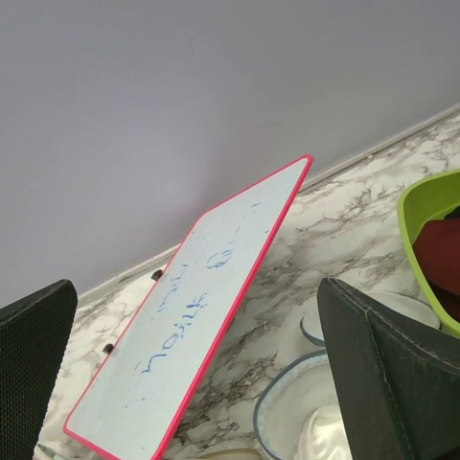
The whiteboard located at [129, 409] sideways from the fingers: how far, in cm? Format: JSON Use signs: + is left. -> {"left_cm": 8.4}
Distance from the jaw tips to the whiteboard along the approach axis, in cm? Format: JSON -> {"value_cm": 5.8}
